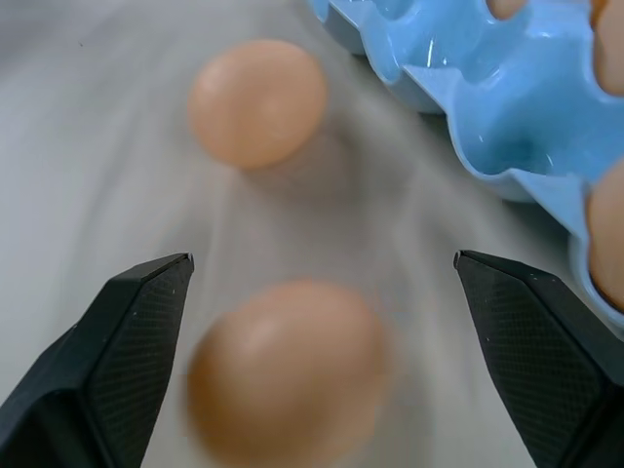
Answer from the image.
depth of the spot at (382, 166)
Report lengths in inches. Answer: Close to 6.1 inches.
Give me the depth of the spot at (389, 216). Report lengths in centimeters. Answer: The spot at (389, 216) sits about 14.3 centimeters away.
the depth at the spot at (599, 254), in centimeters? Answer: It's about 8.7 centimeters away.
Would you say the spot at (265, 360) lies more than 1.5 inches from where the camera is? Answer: Yes
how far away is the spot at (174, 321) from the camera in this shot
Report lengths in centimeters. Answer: 8.5 centimeters, roughly.
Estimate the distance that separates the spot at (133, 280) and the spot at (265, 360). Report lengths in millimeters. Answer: Close to 32 millimeters.
